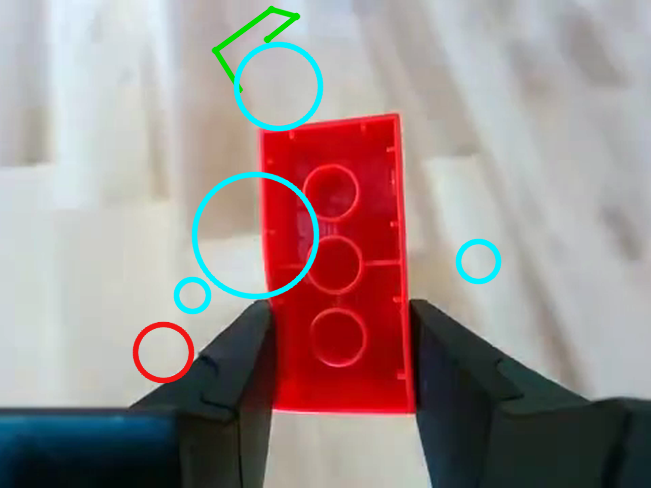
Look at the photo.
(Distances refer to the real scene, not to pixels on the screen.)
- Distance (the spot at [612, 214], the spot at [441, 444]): 23.1 cm
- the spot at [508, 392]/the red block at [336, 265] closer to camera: the spot at [508, 392]
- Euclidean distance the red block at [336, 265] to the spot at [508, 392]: 4.5 cm
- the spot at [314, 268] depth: 9.9 cm
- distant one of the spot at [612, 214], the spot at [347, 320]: the spot at [612, 214]
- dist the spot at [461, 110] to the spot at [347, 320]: 19.9 cm
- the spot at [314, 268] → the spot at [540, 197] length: 19.4 cm
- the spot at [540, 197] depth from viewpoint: 24.8 cm
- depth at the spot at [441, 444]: 8.0 cm
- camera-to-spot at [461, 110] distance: 25.8 cm
